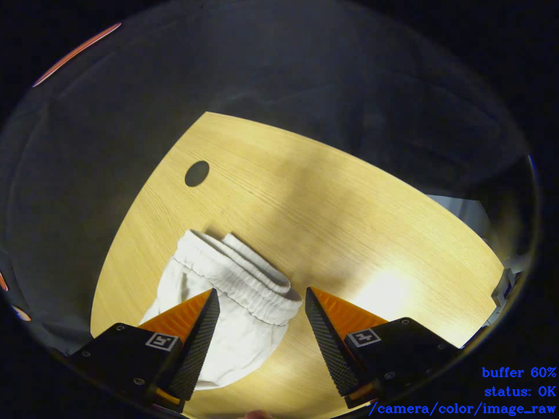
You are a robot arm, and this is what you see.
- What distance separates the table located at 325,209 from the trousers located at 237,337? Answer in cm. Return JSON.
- {"result_cm": 20.1}
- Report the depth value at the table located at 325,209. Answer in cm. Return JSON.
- {"result_cm": 21.3}
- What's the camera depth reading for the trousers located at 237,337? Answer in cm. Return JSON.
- {"result_cm": 16.4}
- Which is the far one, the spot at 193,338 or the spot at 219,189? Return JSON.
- {"result": "spot at 219,189"}
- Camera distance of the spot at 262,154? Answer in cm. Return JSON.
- {"result_cm": 26.6}
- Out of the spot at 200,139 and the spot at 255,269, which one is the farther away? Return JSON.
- {"result": "spot at 200,139"}
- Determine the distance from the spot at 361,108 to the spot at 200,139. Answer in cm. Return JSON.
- {"result_cm": 47.2}
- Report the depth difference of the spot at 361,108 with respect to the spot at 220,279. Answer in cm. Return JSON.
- {"result_cm": 26.2}
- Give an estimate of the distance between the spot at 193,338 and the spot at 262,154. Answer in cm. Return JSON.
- {"result_cm": 26.3}
